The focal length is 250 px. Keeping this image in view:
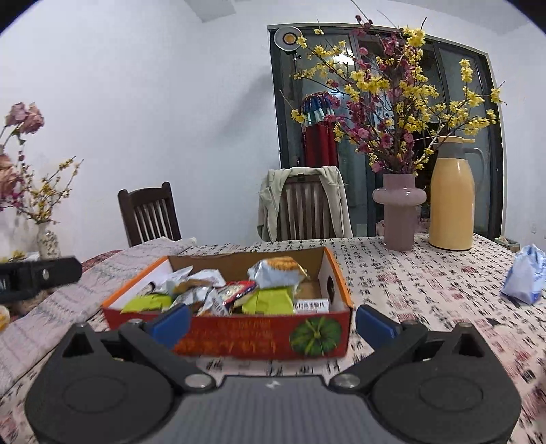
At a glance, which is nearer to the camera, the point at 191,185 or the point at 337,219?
the point at 337,219

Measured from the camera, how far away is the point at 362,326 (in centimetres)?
11.9

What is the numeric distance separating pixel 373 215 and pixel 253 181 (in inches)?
42.00

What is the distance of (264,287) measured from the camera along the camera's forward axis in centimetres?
28.1

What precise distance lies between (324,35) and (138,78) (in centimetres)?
173.7

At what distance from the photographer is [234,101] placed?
5.950 ft

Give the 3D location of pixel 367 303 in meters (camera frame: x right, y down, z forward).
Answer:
(0.152, 0.093, 0.387)

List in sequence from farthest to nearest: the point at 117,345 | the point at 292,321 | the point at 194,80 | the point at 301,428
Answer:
1. the point at 194,80
2. the point at 292,321
3. the point at 117,345
4. the point at 301,428

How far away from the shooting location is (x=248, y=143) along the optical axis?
76.05 inches

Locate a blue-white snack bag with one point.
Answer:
(526, 278)

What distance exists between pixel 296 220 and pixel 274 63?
4.896ft

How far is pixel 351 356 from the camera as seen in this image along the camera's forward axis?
273 mm

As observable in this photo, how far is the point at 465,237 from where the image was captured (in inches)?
21.36

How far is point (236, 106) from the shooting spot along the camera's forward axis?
1827 millimetres

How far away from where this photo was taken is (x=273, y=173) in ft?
4.798

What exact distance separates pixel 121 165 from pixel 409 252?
3.767 feet

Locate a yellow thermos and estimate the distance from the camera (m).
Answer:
[450, 205], 0.543 m

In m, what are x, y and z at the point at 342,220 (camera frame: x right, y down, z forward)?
(0.398, -0.149, 1.432)

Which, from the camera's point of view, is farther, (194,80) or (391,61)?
(194,80)
